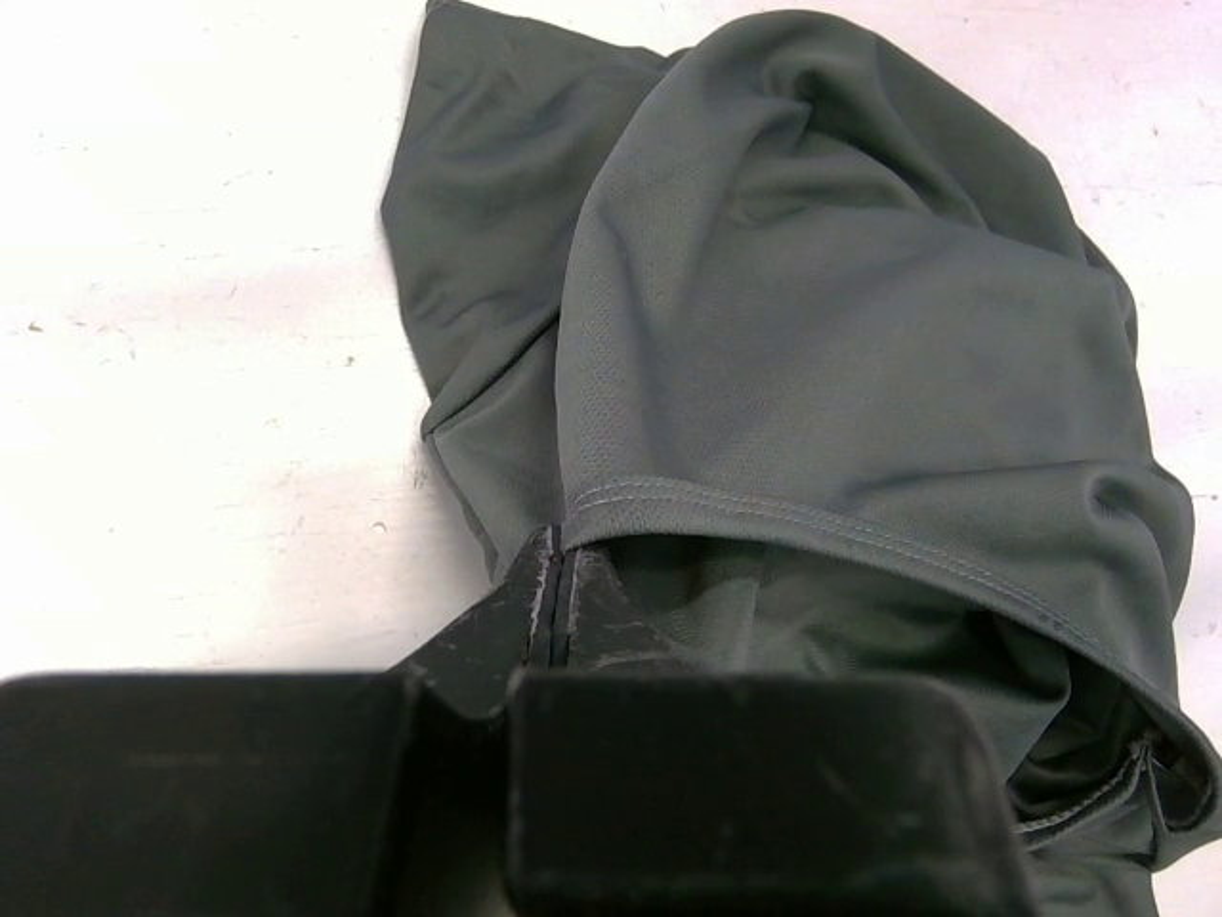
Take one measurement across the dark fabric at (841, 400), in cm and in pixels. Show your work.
Actual size ≈ 29.3 cm
Edges: (402, 130), (1175, 605)
Size in pixels = √((1175 − 402)² + (605 − 130)²) = 907 px
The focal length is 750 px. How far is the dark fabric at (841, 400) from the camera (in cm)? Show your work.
Depth = focal length × actual size / size in pixels = 750 × 29.3 / 907 = 24.2 cm
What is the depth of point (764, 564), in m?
0.210
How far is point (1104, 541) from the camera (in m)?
0.219
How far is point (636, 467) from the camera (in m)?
0.174
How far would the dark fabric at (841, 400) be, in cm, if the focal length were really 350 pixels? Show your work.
Depth = focal length × actual size / size in pixels = 350 × 29.3 / 907 = 11.3 cm
